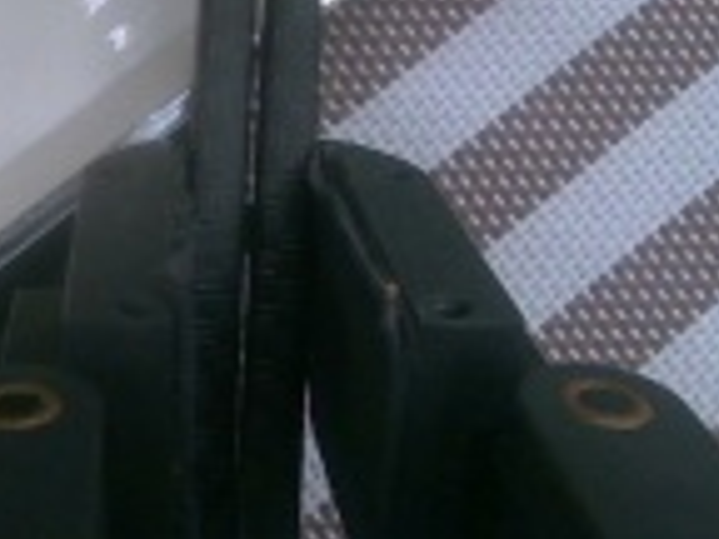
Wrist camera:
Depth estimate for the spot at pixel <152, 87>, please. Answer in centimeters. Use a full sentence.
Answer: The camera sees the spot at pixel <152, 87> at a depth of 12.5 cm.
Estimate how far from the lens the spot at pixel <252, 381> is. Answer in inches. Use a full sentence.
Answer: Relative to the camera, the spot at pixel <252, 381> sits at a depth of 3.7 in.
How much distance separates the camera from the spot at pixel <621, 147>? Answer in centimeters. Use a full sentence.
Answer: From the lens, the spot at pixel <621, 147> is about 14.1 cm away.
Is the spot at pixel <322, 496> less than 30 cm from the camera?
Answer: yes
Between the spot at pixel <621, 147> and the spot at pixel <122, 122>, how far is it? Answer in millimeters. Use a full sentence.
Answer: The Euclidean distance from the spot at pixel <122, 122> to the spot at pixel <621, 147> measures 62 mm.
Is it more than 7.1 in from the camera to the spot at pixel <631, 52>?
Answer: no
